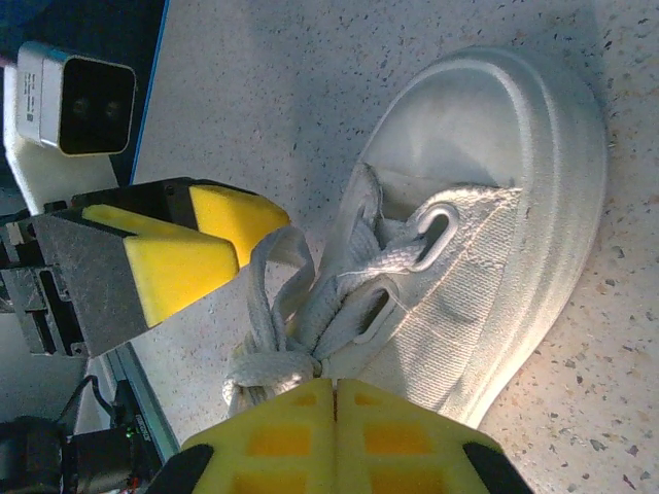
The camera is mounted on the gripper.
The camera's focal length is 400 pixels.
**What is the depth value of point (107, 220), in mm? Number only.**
152

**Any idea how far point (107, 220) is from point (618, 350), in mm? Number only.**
187

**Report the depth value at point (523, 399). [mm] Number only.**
153

